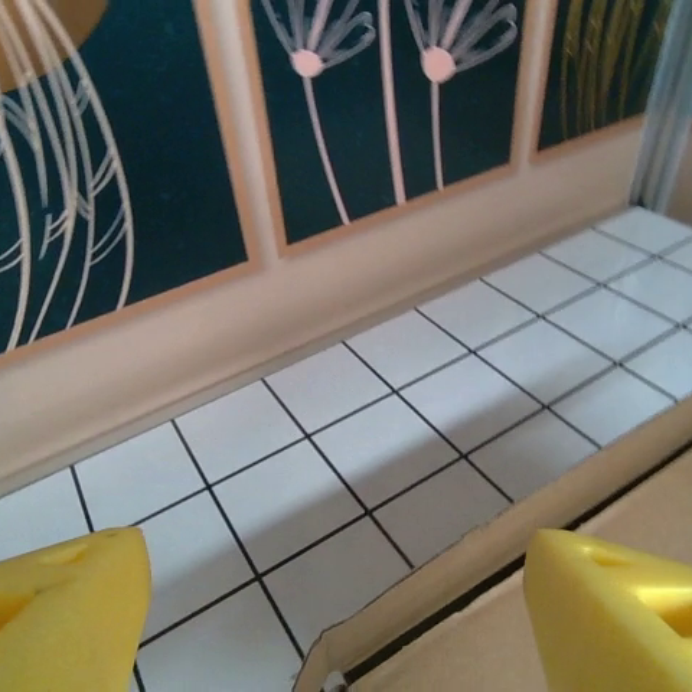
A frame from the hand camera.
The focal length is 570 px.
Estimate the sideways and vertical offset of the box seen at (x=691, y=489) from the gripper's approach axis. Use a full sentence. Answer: To center the box seen at (x=691, y=489) on the tool axis, the gripper moves 170 mm to the right and 106 mm down.
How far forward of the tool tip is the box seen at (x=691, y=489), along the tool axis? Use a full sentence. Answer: To be level with the box, the gripper must still advance 142 mm.
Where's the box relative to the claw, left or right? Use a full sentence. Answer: Horizontally, the box is offset from the gripper to the right.
